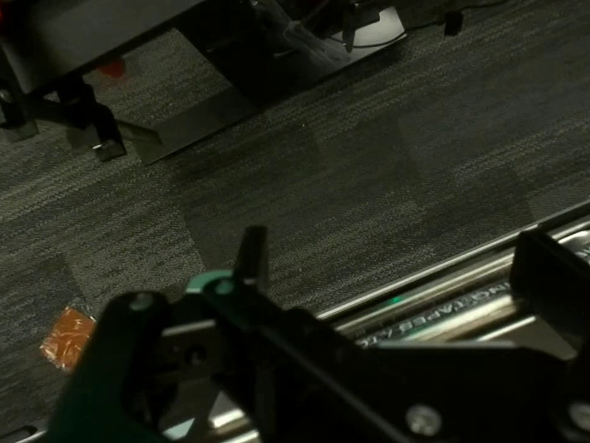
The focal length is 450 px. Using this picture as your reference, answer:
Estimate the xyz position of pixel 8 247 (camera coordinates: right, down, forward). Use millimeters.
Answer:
(-668, 60, 1079)

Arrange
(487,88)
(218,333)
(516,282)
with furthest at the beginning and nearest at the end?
(487,88) → (516,282) → (218,333)

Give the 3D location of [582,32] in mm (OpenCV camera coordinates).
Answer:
(606, -398, 933)

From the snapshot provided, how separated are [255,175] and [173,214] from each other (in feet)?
0.69

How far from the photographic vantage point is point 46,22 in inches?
12.52

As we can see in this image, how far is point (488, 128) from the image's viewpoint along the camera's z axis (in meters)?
0.96

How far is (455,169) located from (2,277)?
107.2cm

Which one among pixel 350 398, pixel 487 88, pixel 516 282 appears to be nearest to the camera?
pixel 350 398

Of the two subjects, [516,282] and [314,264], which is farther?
[314,264]

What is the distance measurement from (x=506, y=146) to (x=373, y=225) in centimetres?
33.1

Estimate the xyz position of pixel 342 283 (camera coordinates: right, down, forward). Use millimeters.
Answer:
(107, 140, 1016)

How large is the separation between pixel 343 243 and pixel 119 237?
51.5cm

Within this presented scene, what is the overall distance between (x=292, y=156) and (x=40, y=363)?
773 millimetres

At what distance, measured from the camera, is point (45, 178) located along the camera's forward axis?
41.56 inches

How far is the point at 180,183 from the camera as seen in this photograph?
103.0cm

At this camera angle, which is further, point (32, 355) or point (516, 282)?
point (32, 355)

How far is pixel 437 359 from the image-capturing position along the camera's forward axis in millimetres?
91

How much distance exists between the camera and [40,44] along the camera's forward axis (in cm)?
32.1

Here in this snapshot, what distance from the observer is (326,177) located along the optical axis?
100.3cm

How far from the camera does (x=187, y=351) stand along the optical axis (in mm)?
114

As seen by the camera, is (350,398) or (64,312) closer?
(350,398)

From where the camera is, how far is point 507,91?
95.4 cm

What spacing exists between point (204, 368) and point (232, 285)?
2.3 centimetres
